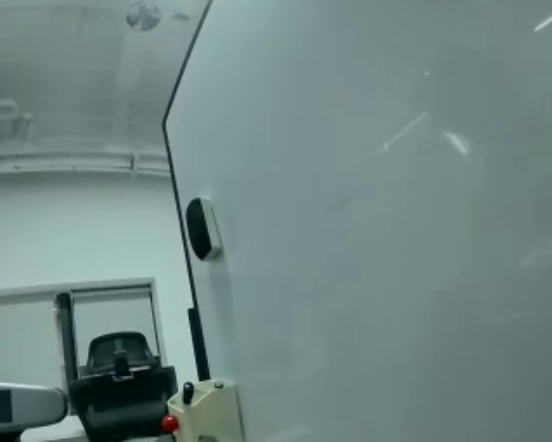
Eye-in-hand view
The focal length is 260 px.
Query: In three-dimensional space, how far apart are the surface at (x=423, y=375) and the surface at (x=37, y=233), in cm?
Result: about 252.4 cm
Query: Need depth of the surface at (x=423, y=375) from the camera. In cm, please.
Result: about 18.7 cm
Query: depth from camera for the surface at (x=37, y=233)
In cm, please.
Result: about 162.9 cm
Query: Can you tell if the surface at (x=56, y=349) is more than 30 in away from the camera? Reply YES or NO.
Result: YES
